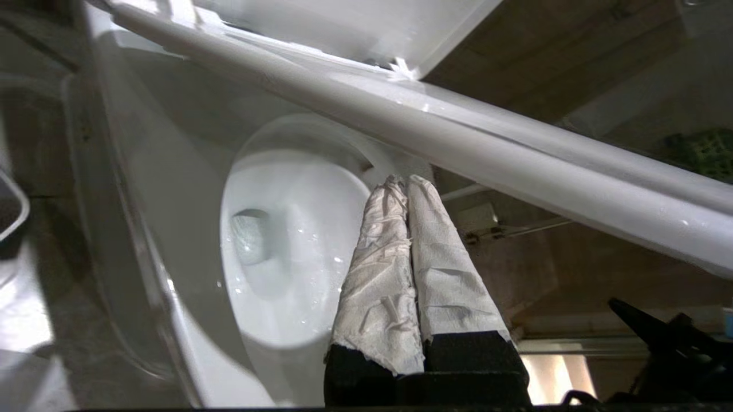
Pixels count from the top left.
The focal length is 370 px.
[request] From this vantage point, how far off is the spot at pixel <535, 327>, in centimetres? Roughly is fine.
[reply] Around 127 cm.
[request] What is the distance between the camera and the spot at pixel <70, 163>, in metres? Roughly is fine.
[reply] Depth: 0.59 m.
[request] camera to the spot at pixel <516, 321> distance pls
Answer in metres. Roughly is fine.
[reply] 1.33 m, roughly.
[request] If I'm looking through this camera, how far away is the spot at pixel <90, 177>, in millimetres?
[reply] Its depth is about 577 mm.
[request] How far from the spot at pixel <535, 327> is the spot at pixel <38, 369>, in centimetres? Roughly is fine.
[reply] Straight line: 129 cm.
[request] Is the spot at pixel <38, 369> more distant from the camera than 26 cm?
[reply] Yep
